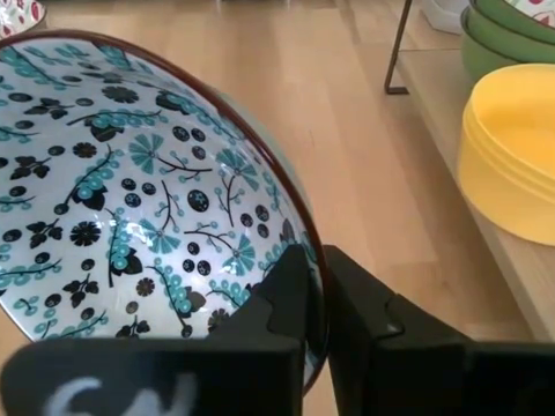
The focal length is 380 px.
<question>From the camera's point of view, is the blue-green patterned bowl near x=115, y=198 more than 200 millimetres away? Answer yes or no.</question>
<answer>no</answer>
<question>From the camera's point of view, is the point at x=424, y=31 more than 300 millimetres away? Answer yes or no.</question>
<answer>yes</answer>
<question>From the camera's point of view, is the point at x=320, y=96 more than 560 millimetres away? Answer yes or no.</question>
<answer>no</answer>
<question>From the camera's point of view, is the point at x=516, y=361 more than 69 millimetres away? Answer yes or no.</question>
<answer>no</answer>
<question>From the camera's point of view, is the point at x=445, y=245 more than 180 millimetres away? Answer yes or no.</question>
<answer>yes</answer>
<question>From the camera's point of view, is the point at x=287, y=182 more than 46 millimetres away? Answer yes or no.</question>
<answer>yes</answer>
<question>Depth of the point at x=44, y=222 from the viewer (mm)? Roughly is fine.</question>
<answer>136 millimetres</answer>
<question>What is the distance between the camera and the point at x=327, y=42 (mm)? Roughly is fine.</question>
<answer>490 millimetres</answer>
